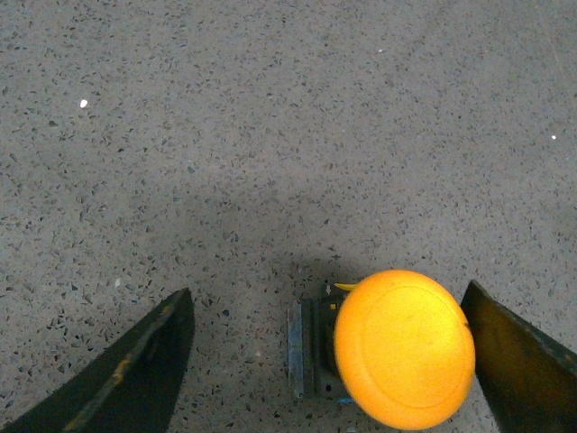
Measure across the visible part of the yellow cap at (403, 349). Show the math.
Actual size ≈ 3.4 cm
Endpoints: (334, 349), (473, 349)
Size in the image = 473 − 334 = 139 px
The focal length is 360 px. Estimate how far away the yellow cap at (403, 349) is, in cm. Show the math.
Distance = focal length × actual size ÷ size in the image = 360 × 3.4 ÷ 139 = 8.8 cm
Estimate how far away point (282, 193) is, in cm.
18.3
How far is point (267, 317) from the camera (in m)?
0.158
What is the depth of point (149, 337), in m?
0.077
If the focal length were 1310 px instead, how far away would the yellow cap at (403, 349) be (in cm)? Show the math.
Distance = focal length × actual size ÷ size in the image = 1310 × 3.4 ÷ 139 = 32.0 cm
